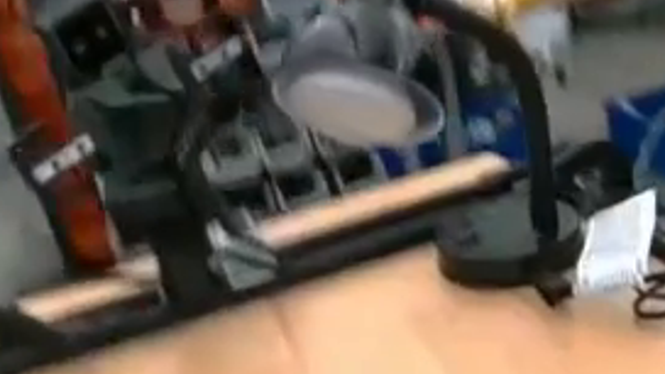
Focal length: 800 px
How much extra distance from the camera does the point at (583, 106) have compared with the point at (407, 135)?
2650 mm
Along the viewing direction, how far away is the point at (179, 345)?
658 mm
Tell me if the point at (639, 319) is farther away than the point at (507, 211).
no
